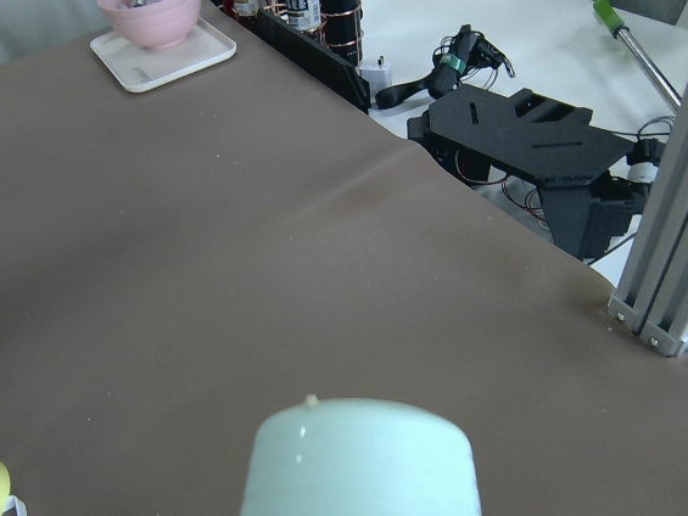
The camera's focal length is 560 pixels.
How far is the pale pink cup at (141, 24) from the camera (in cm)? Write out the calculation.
Real size ~ 14.9 cm
Opposite edges: (112, 24), (194, 24)
Apparent size = 194 - 112 = 82 px
Distance from the camera = focal length * real size / apparent size = 560 * 14.9 / 82 = 101.8 cm
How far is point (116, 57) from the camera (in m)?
1.09
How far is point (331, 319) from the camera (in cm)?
55.8
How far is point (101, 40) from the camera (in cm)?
115.9
